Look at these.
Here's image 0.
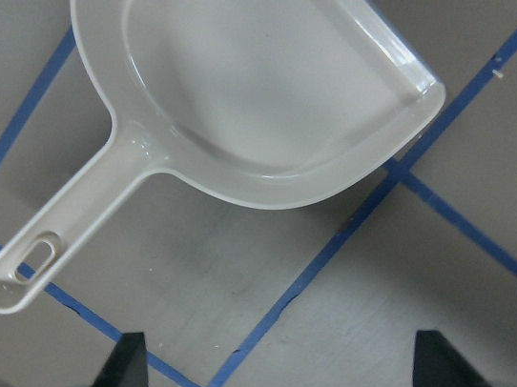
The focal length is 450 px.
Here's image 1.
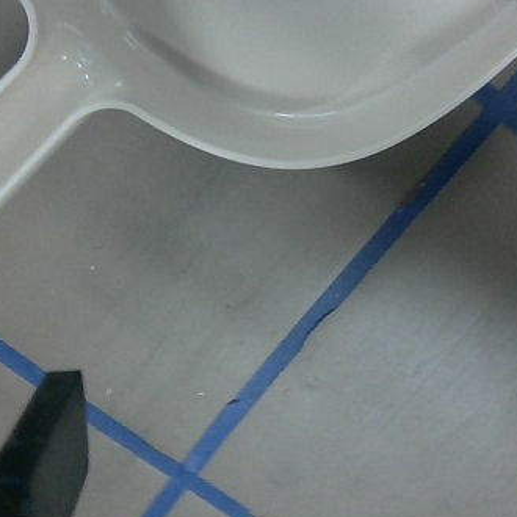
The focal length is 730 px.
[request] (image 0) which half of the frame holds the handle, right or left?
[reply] left
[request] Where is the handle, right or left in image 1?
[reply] left
